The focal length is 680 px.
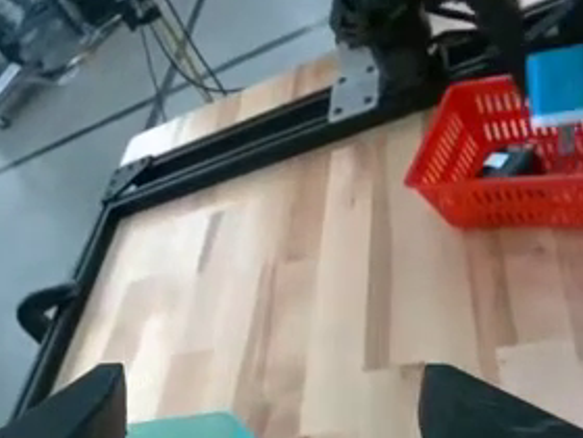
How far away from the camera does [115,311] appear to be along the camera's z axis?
65.7 cm

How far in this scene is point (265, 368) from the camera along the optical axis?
51.7cm

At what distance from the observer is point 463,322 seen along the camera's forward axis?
1.564ft

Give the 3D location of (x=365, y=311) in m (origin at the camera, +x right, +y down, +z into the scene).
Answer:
(0.055, 0.071, 0.519)

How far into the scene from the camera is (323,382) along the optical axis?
1.591 ft

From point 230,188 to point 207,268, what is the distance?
0.113m

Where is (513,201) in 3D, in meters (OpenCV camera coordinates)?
(0.149, -0.011, 0.481)

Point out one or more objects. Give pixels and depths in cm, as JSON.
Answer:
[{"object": "red basket", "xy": [542, 157], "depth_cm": 51.6}, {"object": "blue charger", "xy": [565, 82], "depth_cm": 39.7}]

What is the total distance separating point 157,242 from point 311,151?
0.618ft

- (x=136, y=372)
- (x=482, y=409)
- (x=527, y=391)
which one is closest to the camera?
(x=482, y=409)

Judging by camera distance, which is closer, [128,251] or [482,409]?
[482,409]

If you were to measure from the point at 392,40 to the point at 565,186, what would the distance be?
227mm

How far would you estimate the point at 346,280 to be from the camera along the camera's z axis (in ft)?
1.802

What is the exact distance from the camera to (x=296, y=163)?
698mm

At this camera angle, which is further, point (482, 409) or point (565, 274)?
point (565, 274)

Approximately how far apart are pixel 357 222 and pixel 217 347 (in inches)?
6.36

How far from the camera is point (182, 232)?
2.318 ft

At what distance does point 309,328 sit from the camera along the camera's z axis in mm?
529
